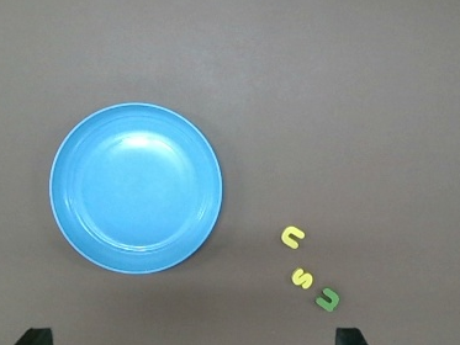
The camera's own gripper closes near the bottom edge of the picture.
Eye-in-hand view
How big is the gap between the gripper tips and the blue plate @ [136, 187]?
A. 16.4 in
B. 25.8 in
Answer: A
